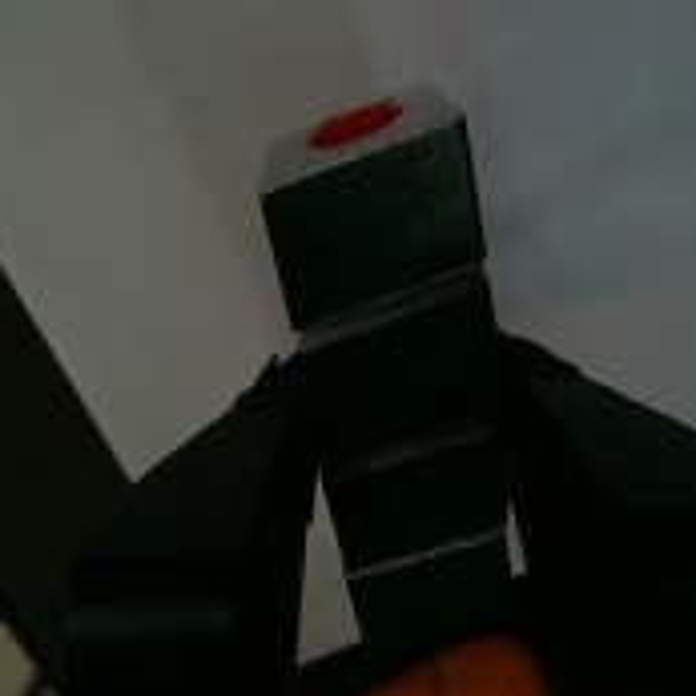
Let me know the depth of the point at 335,58. Use meters.
0.197
Let me know the depth of the point at 396,243. Use meters.
0.111
Let me know the depth of the point at 331,553. Use meters.
0.262
Let me know the depth of the point at 343,621. Use meters.
0.274
Let me know the depth of the point at 34,605. Use meters.
0.306
Let me know the depth of the point at 138,154. Use meters.
0.222
Estimate depth: the point at 267,138. Use meters.
0.211
Find the real distance, not the image one, between the point at 138,154 and the point at 343,621. Use meters.
0.165
